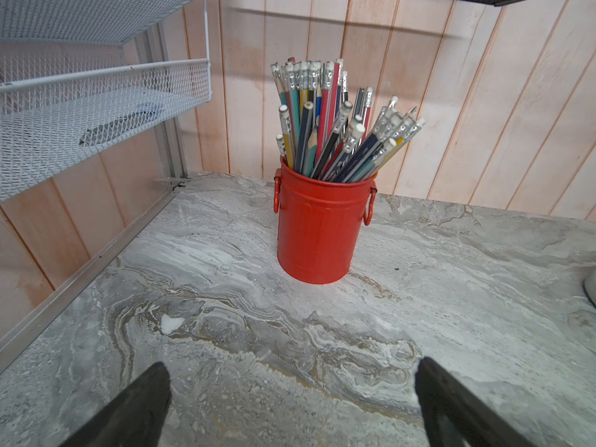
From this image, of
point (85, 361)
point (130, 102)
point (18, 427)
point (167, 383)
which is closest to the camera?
point (167, 383)

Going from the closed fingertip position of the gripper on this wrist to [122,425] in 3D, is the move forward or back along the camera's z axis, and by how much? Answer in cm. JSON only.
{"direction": "back", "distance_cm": 2.7}

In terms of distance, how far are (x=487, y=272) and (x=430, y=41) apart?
0.315 metres

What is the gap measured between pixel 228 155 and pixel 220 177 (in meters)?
0.049

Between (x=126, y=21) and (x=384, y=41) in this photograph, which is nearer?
(x=126, y=21)

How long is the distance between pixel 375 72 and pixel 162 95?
0.313m

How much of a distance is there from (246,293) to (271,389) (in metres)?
0.091

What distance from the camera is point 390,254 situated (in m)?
0.327

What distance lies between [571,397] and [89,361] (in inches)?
15.35

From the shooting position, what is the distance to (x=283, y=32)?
1.269 feet

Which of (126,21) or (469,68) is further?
(469,68)

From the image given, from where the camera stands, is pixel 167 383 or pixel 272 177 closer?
pixel 167 383

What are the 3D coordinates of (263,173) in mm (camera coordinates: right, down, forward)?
(-69, -89, 491)

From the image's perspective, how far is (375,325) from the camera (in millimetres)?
241

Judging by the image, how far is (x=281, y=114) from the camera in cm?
20.8

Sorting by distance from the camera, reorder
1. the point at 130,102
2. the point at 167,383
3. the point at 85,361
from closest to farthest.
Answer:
the point at 167,383 < the point at 85,361 < the point at 130,102

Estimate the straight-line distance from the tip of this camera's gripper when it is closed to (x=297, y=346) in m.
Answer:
0.133

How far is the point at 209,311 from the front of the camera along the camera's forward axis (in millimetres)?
237

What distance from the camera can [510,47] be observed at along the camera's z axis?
1.225ft

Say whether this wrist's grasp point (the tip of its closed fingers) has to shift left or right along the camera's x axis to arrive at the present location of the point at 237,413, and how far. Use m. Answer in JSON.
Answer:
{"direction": "left", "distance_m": 0.040}

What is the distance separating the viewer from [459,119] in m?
0.422

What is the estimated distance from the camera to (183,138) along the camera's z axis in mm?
473

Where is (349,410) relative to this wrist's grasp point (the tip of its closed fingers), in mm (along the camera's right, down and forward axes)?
(41, 76, 90)

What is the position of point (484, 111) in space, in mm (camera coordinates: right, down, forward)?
(298, -167, 414)

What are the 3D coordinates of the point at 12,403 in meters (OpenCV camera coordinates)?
(-0.199, 0.117, 0.165)

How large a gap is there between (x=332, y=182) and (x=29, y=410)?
0.268 meters

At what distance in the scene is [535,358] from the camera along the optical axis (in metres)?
0.230
